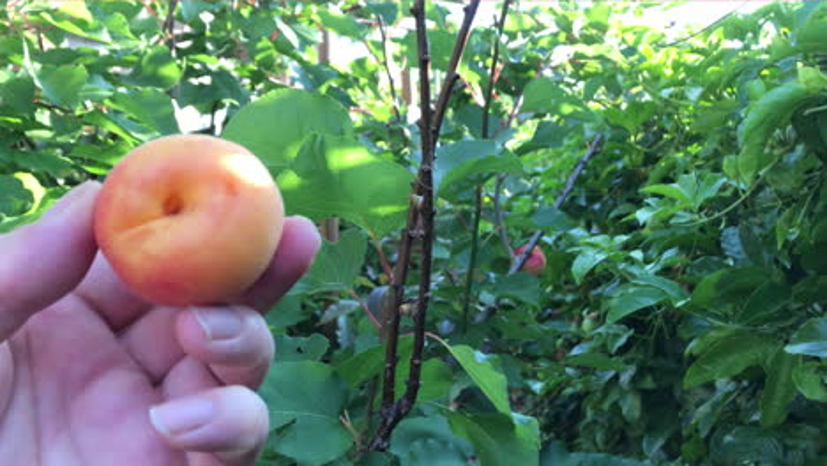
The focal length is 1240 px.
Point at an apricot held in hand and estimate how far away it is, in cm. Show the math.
Pixel: (189, 219)
Endpoints: (96, 226), (283, 212)
Size in the image = √((283 - 96)² + (226 - 212)²) = 188 px
Physical size ≈ 5.4 cm
Distance from the camera = focal length × physical size / size in the image = 1240 × 5.4 / 188 = 35.6 cm
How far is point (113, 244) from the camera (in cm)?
35.6
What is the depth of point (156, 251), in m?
0.35
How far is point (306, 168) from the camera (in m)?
0.42
